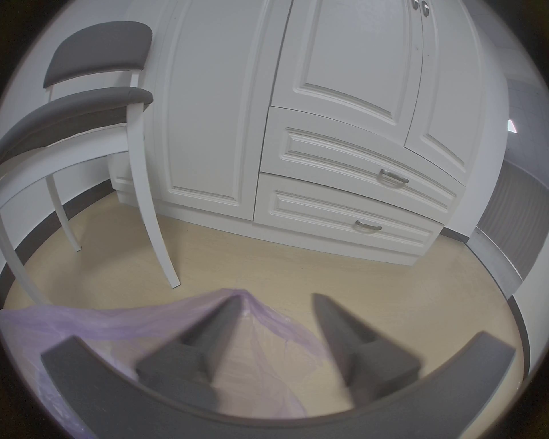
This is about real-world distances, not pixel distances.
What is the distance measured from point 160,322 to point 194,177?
1.447 ft

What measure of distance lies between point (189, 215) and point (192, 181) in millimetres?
163

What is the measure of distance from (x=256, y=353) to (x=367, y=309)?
1.142 ft

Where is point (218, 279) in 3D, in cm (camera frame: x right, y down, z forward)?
(-16.4, 17.3, 39.7)

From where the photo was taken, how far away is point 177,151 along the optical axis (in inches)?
16.23

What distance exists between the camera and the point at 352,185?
15.81 inches

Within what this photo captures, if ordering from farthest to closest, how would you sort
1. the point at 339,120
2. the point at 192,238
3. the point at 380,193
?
the point at 192,238 > the point at 380,193 > the point at 339,120

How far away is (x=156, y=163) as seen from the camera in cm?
43.9

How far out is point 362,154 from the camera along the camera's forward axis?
351 mm

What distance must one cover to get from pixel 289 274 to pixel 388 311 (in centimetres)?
36.1

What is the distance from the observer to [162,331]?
0.782 feet

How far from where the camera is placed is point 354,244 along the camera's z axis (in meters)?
0.529

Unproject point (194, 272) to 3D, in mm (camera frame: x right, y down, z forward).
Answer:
(-242, 157, 396)

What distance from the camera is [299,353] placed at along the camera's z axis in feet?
0.859

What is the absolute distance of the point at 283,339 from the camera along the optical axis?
288 millimetres

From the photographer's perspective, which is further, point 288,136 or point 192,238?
point 192,238

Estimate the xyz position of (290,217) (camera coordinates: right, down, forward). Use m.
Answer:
(0.052, -0.006, 0.493)

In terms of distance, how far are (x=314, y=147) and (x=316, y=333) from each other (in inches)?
18.93

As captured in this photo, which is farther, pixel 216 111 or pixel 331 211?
pixel 331 211

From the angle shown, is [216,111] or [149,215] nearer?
[149,215]

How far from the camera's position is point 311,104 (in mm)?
308

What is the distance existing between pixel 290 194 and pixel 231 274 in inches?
11.95

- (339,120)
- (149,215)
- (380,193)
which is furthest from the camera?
(380,193)
